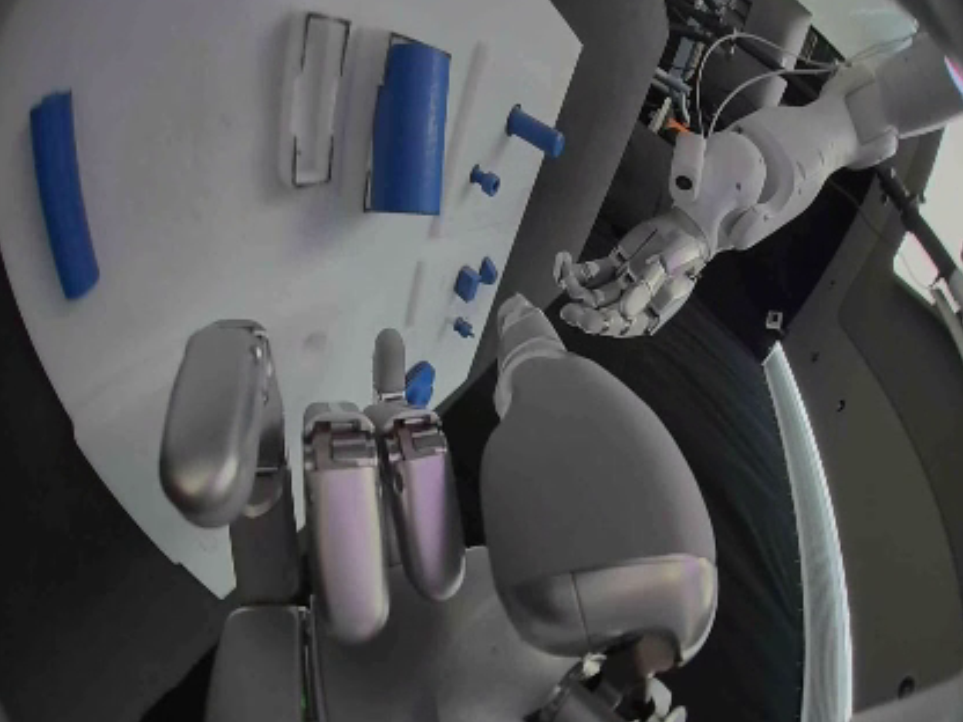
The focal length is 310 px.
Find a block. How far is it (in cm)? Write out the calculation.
Pixel: (413, 123)
Edge pixels: (402, 211), (414, 40)
Apparent span = sqrt((414 - 402)^2 + (211 - 40)^2) = 171 px
Actual span: about 5.9 cm
Depth = focal length * actual span / apparent span = 310 * 5.9 / 171 = 10.7 cm
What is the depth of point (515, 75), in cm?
18.6
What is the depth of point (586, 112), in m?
0.332
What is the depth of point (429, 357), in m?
0.324
